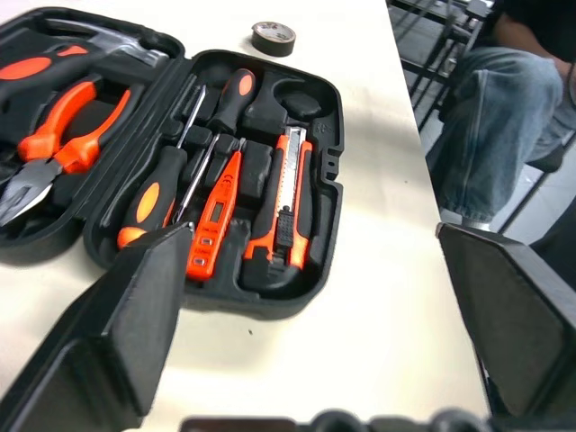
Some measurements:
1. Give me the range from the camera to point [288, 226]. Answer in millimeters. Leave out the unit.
229
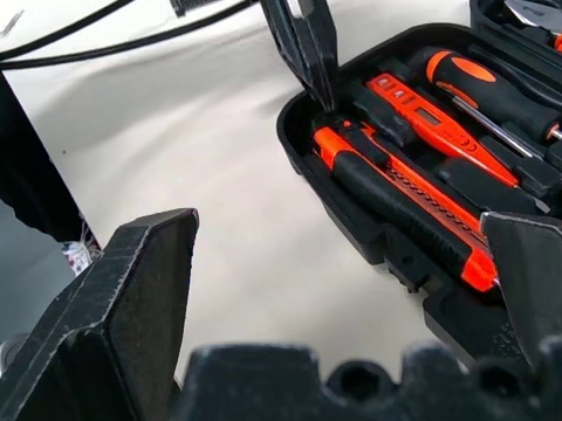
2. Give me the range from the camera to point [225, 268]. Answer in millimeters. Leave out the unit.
240
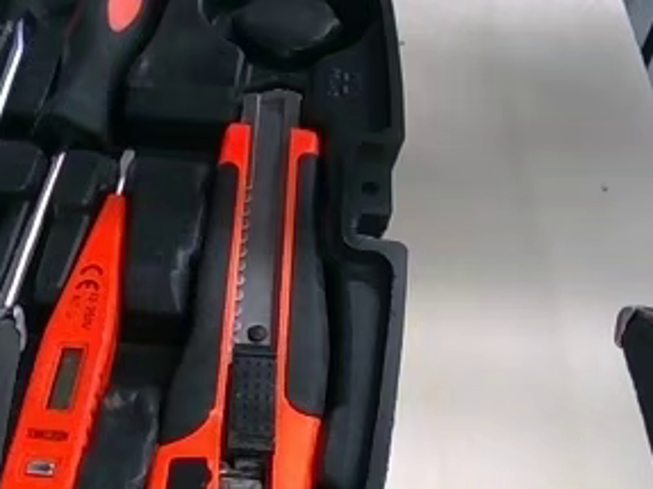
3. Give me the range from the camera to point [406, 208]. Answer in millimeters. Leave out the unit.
271
